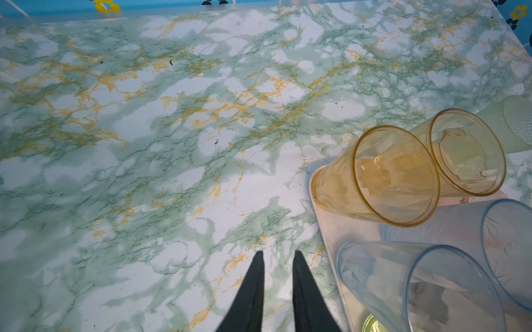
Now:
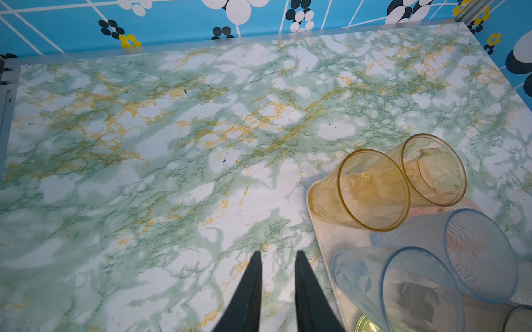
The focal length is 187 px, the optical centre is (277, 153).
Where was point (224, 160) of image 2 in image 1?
[216, 142]
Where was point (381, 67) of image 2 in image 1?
[394, 40]
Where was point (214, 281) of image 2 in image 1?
[204, 277]
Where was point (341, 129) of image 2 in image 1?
[348, 109]
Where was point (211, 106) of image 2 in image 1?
[201, 81]
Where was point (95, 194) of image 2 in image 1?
[66, 179]
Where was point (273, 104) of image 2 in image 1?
[272, 79]
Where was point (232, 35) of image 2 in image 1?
[226, 1]
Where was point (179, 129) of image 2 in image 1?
[164, 106]
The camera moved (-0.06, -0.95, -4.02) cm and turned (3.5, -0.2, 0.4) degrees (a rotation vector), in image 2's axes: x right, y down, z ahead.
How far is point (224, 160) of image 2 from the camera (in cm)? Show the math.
Same point in image 1: (216, 142)
Lens distortion: small
Without the rotation = (216, 142) rotated by (-3.5, 0.2, -0.4) degrees = (217, 154)
Parallax in x = 217 - 224 = -7 px, too small to triangulate
Depth by eye ≈ 33.4 cm
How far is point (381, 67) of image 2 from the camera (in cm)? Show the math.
Same point in image 1: (394, 40)
Lens distortion: small, but non-square pixels can throw off triangulation
Depth by eye ≈ 46.4 cm
